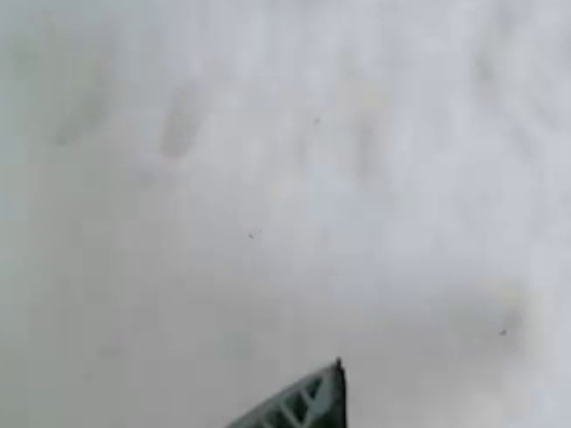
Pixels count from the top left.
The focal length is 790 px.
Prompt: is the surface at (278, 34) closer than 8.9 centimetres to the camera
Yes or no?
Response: No.

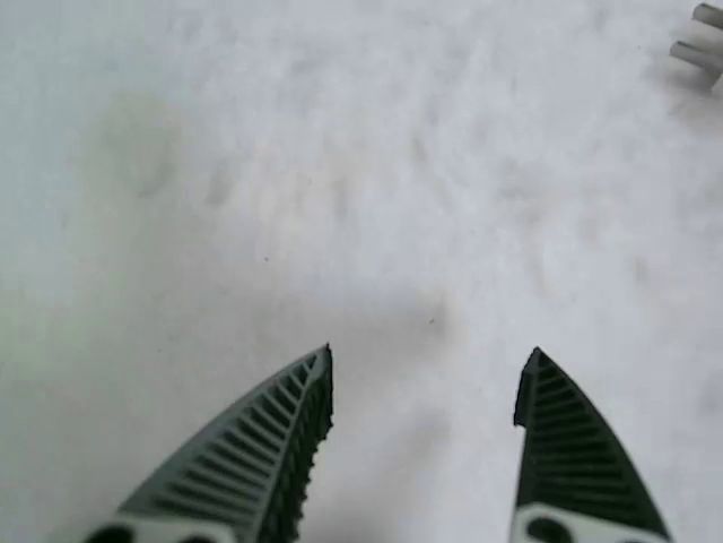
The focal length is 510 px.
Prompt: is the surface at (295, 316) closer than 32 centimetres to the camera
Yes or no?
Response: Yes.

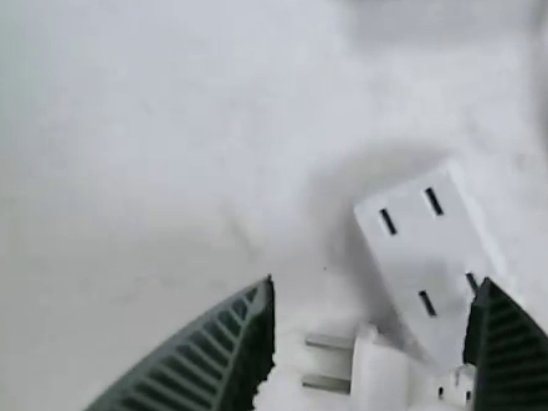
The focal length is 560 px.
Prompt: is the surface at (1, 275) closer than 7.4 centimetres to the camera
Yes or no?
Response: No.

